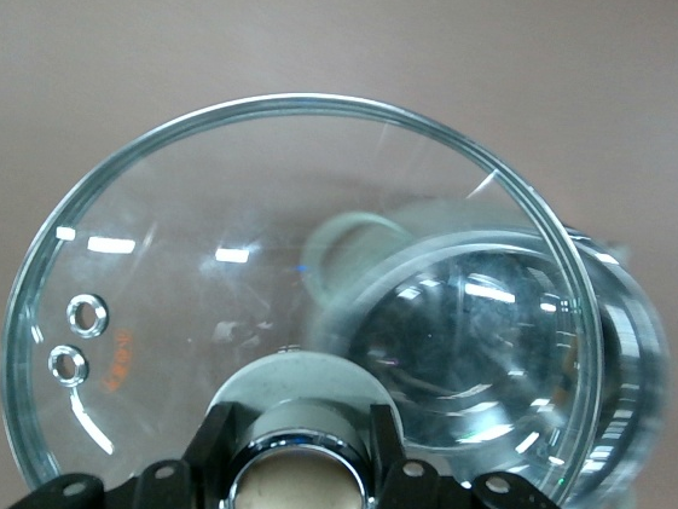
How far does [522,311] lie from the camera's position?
247mm

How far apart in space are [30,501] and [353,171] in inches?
12.58

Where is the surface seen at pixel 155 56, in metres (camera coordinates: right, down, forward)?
(-0.151, -0.163, 0.379)

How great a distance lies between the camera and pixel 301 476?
0.421 feet

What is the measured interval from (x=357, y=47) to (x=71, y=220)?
275mm

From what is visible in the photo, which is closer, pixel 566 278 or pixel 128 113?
pixel 566 278

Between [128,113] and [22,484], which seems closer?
[128,113]

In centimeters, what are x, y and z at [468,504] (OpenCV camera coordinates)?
(3.0, 5.8, 10.9)

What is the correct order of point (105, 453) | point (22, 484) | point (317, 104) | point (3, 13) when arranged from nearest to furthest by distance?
point (317, 104), point (105, 453), point (3, 13), point (22, 484)

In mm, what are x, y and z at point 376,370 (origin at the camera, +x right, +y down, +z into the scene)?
(21, 67, 271)

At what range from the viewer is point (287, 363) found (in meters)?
0.160

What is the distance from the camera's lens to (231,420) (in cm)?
15.3

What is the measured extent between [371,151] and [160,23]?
0.200m

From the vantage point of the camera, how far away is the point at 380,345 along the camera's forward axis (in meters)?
0.273

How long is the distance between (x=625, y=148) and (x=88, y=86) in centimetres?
45.7

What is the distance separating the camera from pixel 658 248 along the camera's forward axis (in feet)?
1.388

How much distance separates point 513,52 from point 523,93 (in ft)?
0.112

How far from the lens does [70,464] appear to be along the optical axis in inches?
8.36

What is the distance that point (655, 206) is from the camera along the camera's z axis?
1.358 feet

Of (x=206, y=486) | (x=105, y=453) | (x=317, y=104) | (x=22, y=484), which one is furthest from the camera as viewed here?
(x=22, y=484)

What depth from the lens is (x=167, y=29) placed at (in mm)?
374

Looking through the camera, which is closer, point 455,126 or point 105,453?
point 105,453

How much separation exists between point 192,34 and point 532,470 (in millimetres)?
384
